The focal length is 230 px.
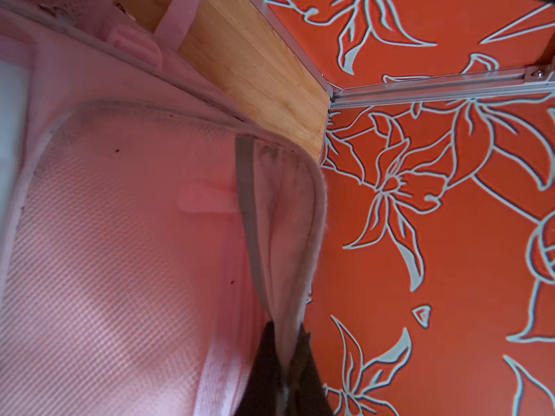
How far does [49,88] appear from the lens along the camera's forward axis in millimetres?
132

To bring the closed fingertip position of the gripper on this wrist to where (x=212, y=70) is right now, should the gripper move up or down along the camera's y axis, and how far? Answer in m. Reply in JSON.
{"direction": "up", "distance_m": 0.214}

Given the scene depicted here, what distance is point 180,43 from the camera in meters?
0.260

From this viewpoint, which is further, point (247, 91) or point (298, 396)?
point (247, 91)

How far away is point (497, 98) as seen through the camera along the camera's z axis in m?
0.428

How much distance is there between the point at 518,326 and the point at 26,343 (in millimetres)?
613

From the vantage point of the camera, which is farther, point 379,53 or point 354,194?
point 354,194

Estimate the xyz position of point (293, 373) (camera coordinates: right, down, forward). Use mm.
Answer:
(5, 46, 72)

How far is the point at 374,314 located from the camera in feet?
1.745

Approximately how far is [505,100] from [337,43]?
33.2cm

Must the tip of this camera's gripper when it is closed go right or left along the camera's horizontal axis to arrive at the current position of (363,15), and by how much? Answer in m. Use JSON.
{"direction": "right", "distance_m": 0.136}

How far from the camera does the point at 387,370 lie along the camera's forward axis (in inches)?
19.94

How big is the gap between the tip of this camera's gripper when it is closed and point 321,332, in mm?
578

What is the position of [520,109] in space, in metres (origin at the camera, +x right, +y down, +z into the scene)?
(0.445, -0.169, 0.410)

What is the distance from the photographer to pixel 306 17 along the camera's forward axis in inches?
15.20

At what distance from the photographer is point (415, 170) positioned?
0.504 metres

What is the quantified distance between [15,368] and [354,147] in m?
0.613

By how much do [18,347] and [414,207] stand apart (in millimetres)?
573

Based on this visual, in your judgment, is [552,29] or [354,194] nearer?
[552,29]

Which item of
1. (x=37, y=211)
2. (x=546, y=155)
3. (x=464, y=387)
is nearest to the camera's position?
(x=37, y=211)

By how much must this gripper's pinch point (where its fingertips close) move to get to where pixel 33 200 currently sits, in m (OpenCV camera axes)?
(-0.128, -0.052, 0.029)

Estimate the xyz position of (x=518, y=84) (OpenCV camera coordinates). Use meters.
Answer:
(0.435, -0.208, 0.402)

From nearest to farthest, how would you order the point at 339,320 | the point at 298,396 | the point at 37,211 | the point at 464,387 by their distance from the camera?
1. the point at 298,396
2. the point at 37,211
3. the point at 464,387
4. the point at 339,320

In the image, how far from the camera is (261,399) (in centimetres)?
6.3

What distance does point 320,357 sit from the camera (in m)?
0.601

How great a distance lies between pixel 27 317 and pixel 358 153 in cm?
59.6

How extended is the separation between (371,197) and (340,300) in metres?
0.247
